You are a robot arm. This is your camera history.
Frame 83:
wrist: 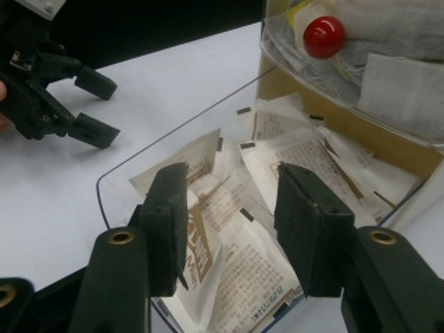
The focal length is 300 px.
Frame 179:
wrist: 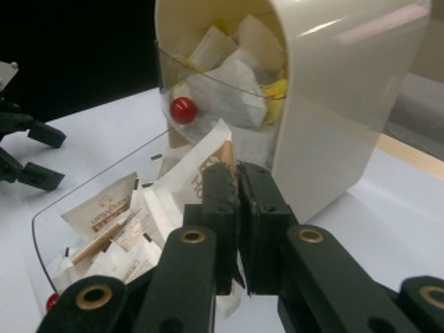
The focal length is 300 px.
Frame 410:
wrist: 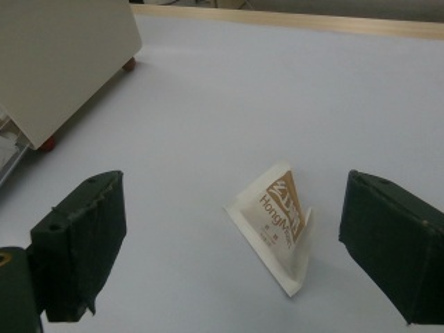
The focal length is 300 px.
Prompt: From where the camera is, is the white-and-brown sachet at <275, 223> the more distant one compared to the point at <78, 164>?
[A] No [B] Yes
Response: A

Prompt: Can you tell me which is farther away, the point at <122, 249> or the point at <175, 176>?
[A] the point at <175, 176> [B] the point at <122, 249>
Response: A

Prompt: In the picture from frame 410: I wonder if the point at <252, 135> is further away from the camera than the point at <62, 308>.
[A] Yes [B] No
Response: A

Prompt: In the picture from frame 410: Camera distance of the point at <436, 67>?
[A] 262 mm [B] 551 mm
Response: A

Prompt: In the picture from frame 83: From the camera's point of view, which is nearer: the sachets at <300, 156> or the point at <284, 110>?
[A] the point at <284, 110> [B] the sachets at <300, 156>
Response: B

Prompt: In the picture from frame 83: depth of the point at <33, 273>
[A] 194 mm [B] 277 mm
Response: A

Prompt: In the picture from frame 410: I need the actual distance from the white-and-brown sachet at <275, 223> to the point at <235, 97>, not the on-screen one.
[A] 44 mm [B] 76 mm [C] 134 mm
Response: C

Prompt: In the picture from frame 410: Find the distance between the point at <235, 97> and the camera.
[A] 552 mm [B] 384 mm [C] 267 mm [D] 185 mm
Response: C

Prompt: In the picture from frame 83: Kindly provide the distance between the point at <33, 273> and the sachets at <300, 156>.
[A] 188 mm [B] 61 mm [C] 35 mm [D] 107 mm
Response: A

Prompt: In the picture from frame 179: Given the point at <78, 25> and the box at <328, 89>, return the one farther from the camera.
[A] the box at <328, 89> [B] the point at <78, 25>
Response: B

